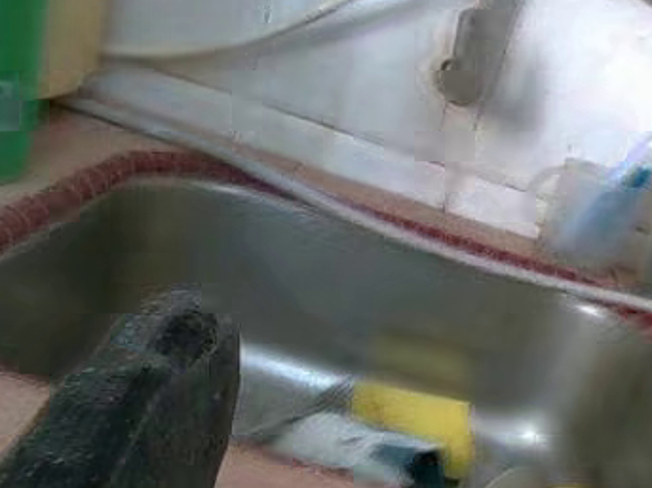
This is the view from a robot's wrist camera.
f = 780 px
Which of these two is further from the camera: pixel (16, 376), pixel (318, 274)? pixel (318, 274)
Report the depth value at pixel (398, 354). 608 mm
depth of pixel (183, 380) 82 mm
